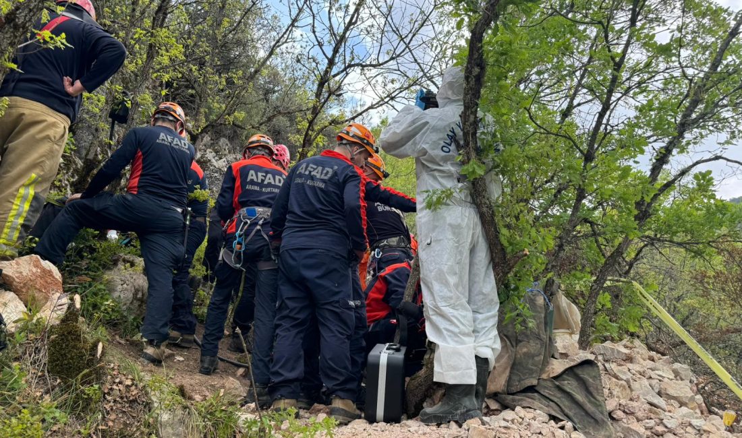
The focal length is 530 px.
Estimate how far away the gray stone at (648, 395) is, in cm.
460.5
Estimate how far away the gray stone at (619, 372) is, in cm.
476.6
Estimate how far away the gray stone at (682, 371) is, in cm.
536.7
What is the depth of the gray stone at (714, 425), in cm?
428.5
